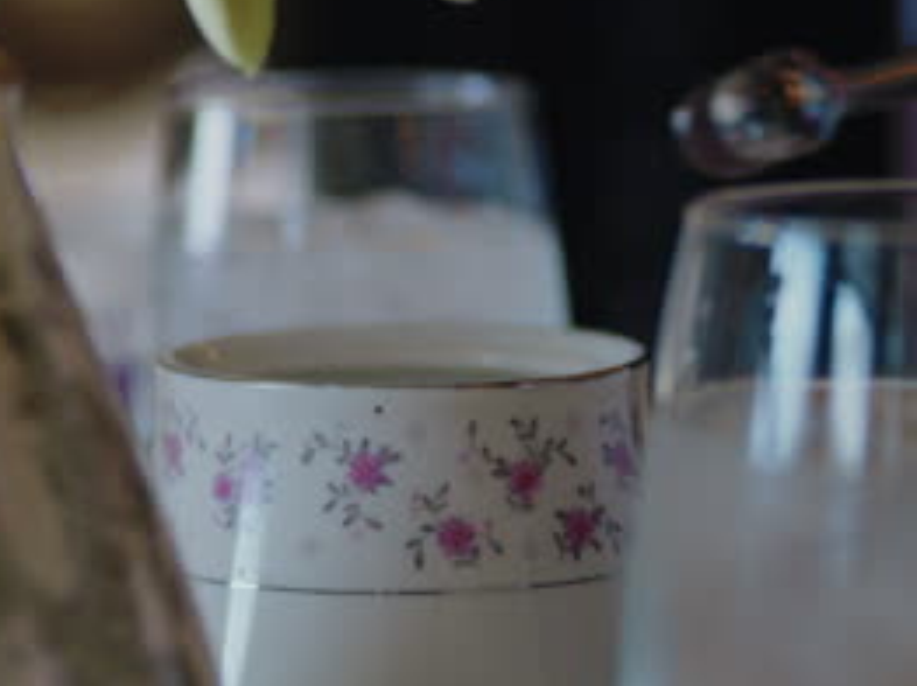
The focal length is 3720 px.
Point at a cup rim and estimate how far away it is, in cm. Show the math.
Pixel: (404, 334)
Edges: (155, 362), (649, 355)
Span in the image = √((649 − 155)² + (362 − 355)²) = 494 px
Actual span ≈ 7.9 cm
Distance from the camera = focal length × actual span / span in the image = 3720 × 7.9 / 494 = 59.5 cm
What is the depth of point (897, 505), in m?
0.459
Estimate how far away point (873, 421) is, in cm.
46.3
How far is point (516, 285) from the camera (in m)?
0.867
